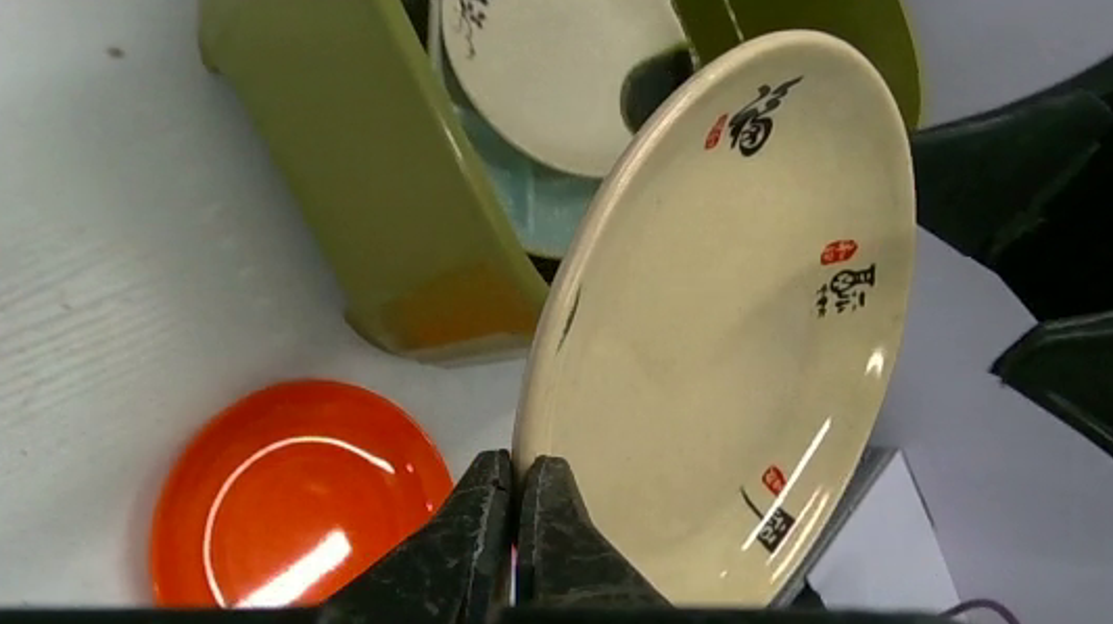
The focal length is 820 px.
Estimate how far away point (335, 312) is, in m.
0.417
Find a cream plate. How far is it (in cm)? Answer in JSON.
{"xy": [550, 13], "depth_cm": 43.0}
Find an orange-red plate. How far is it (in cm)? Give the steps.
Position in the image: (312, 476)
Endpoints: (156, 593), (401, 409)
Size in the image = sqrt((401 - 156)**2 + (593 - 409)**2) = 306 px
True size ~ 13.7 cm
Depth = focal length * true size / size in the image = 820 * 13.7 / 306 = 36.7 cm
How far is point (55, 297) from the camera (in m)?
0.335
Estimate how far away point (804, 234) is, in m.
0.207
